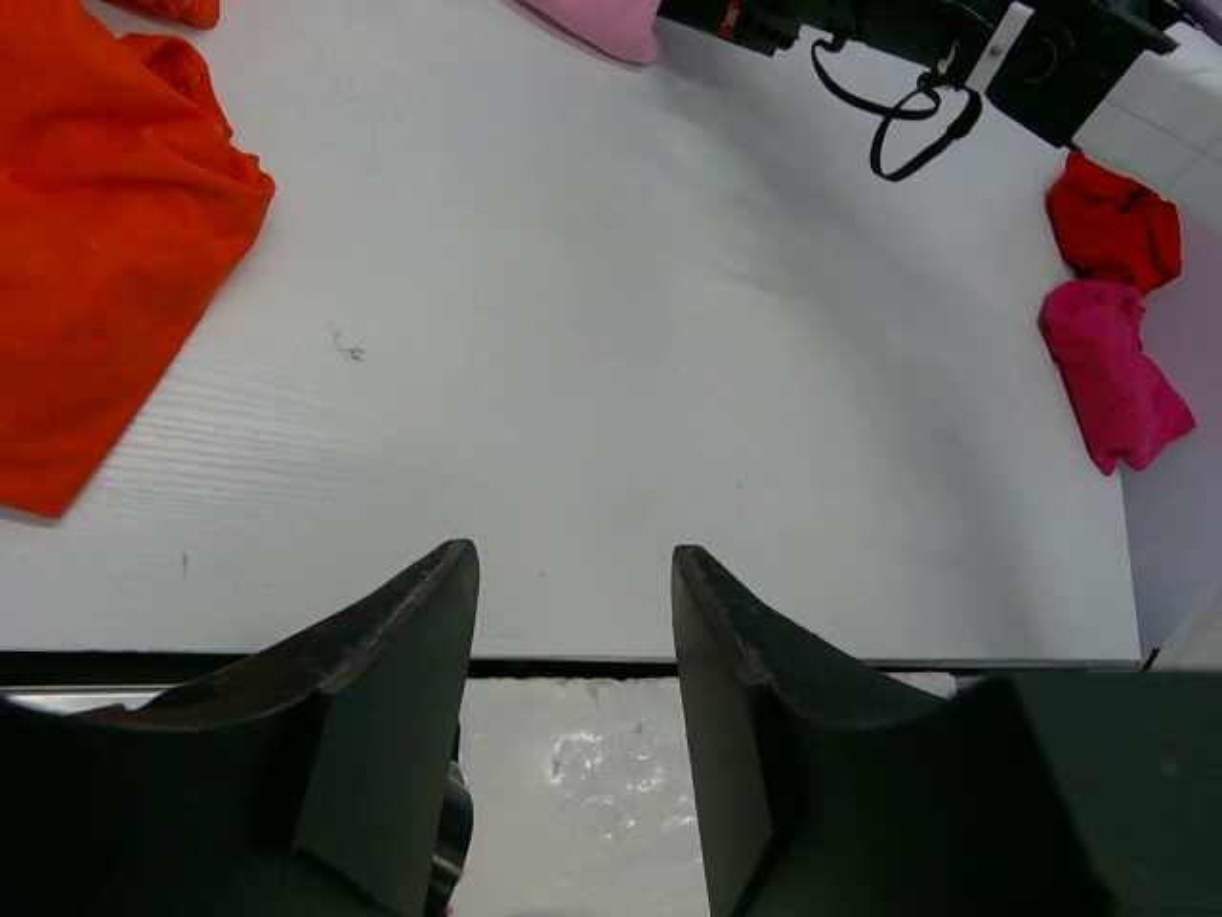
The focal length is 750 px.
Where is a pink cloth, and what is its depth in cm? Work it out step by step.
Pixel: (1131, 411)
Edges: (1075, 281), (1152, 460)
Size in the image = √((1152 - 1075)² + (460 - 281)²) = 195 px
Actual size ≈ 20.2 cm
Distance = focal length × actual size / size in the image = 750 × 20.2 / 195 = 77.7 cm
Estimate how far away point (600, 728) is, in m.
0.390
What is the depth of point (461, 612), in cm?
14.0
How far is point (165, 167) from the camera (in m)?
0.273
